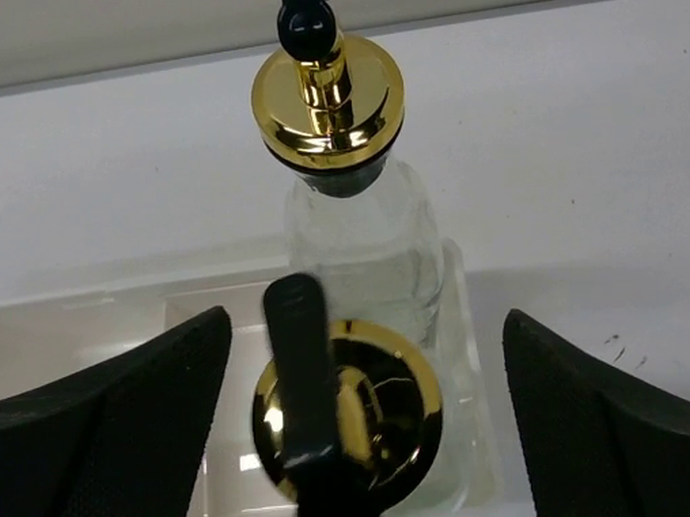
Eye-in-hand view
Sideways, where's the bottle at pixel (329, 88) compared to the fingertips (meters)? Answer: With respect to the gripper tips, the lateral displacement of the bottle at pixel (329, 88) is 0.006 meters to the left.
how far do I still have to push forward to be even with the bottle at pixel (329, 88)
Give it in meters. Answer: The remaining forward travel before the fingers are even with the bottle at pixel (329, 88) is 0.019 meters.
